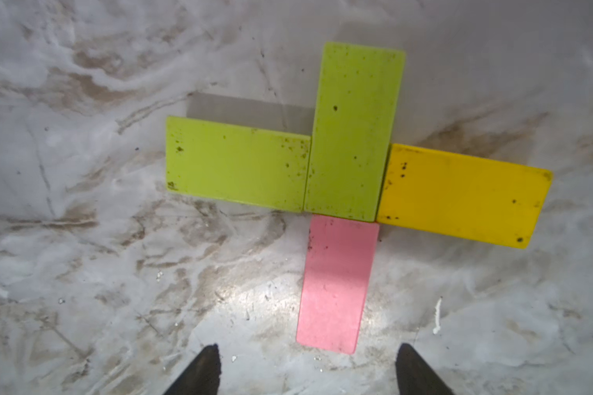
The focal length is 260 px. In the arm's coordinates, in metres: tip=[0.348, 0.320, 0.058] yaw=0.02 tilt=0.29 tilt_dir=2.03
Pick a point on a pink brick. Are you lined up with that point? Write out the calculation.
Pink brick: pixel (336, 283)
Spot straight below the gripper: (317, 317)
Error right in the picture ≈ 0.008 m
Error up in the picture ≈ 0.016 m
Picture right, in the arm's axes = (cos(yaw), sin(yaw)) = (cos(0.02), sin(0.02)) = (1.000, 0.020)
Picture up, in the arm's axes = (-sin(yaw), cos(yaw)) = (-0.020, 1.000)
Move = error right × picture right + error up × picture up = 0.008 × (1.000, 0.020) + 0.016 × (-0.020, 1.000) = (0.008, 0.016) m
Goal = tip + move = (0.348, 0.320) + (0.008, 0.016) = (0.356, 0.336) m
Length of the move = √(0.008² + 0.016²) = 0.018 m
Lined up (within 0.02 m)? 0.018 < 0.02, so yes
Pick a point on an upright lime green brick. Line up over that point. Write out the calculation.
Upright lime green brick: pixel (355, 133)
Spot straight below the gripper: (317, 317)
Error right in the picture ≈ 0.015 m
Error up in the picture ≈ 0.076 m
Picture right, in the arm's axes = (cos(yaw), sin(yaw)) = (cos(0.02), sin(0.02)) = (1.000, 0.020)
Picture up, in the arm's axes = (-sin(yaw), cos(yaw)) = (-0.020, 1.000)
Move = error right × picture right + error up × picture up = 0.015 × (1.000, 0.020) + 0.076 × (-0.020, 1.000) = (0.013, 0.076) m
Goal = tip + move = (0.348, 0.320) + (0.013, 0.076) = (0.361, 0.396) m
Length of the move = √(0.013² + 0.076²) = 0.077 m
Lined up to begin with (within 0.02 m)? 0.077 ≥ 0.02, so no
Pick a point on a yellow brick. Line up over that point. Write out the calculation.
Yellow brick: pixel (463, 195)
Spot straight below the gripper: (317, 317)
Error right in the picture ≈ 0.056 m
Error up in the picture ≈ 0.054 m
Picture right, in the arm's axes = (cos(yaw), sin(yaw)) = (cos(0.02), sin(0.02)) = (1.000, 0.020)
Picture up, in the arm's axes = (-sin(yaw), cos(yaw)) = (-0.020, 1.000)
Move = error right × picture right + error up × picture up = 0.056 × (1.000, 0.020) + 0.054 × (-0.020, 1.000) = (0.055, 0.055) m
Goal = tip + move = (0.348, 0.320) + (0.055, 0.055) = (0.403, 0.375) m
Length of the move = √(0.055² + 0.055²) = 0.078 m
Lined up to begin with (within 0.02 m)? 0.078 ≥ 0.02, so no
